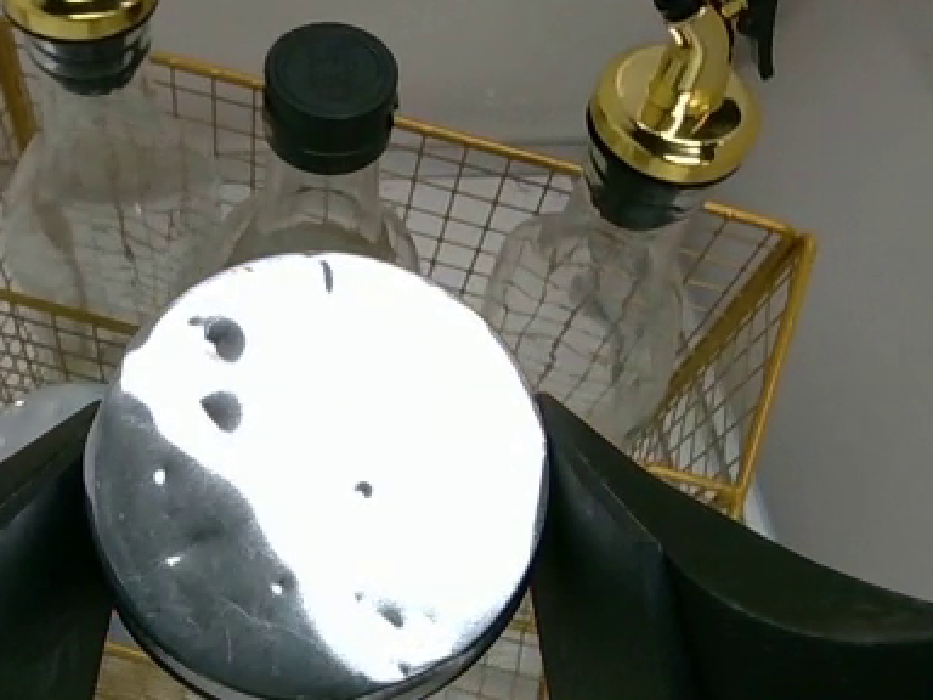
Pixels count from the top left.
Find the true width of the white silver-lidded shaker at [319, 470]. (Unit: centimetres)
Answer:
5.7 centimetres
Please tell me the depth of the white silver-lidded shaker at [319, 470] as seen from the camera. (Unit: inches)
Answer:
4.5 inches
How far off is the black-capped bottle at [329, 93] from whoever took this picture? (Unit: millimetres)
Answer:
215 millimetres
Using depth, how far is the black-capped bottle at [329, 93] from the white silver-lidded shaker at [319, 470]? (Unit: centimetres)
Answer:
12.0 centimetres
